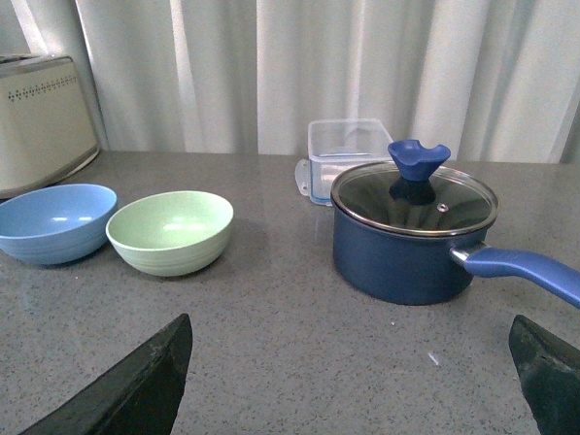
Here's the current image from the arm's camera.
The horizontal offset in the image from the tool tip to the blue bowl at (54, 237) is 27.7 centimeters to the left.
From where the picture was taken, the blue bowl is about 40.0 centimeters away.
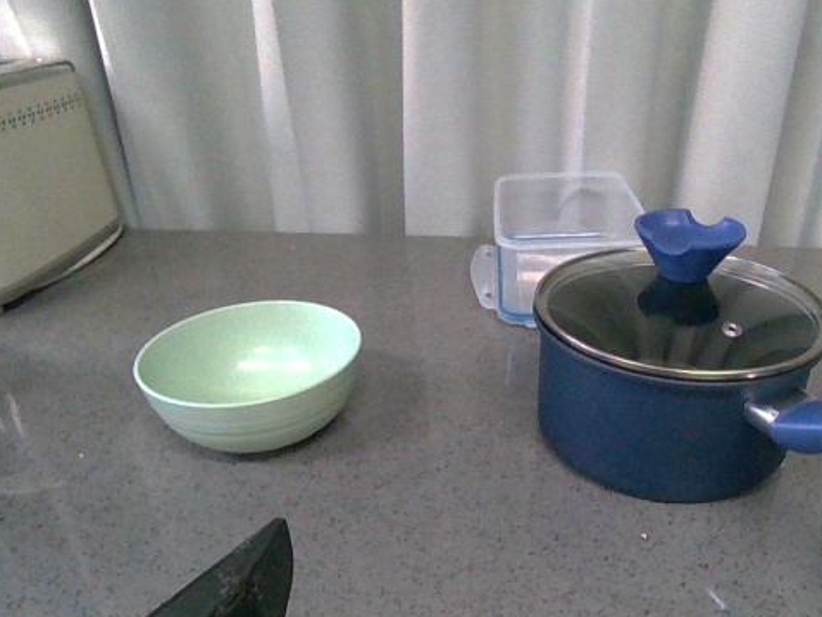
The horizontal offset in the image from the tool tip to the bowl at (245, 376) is 19.2 centimeters to the left.
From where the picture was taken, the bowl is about 48.2 centimeters away.
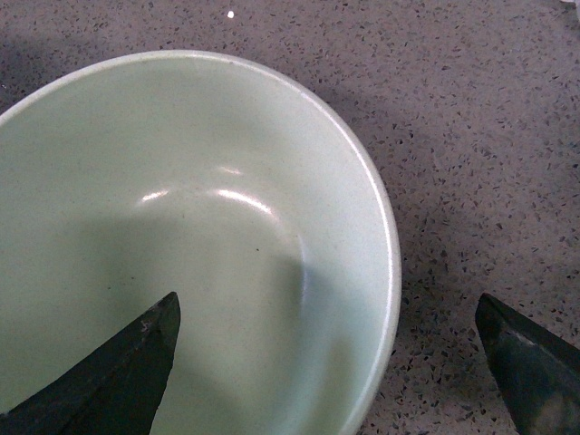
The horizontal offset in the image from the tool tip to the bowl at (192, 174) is 4.8 centimeters to the left.
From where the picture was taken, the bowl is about 14.6 centimeters away.
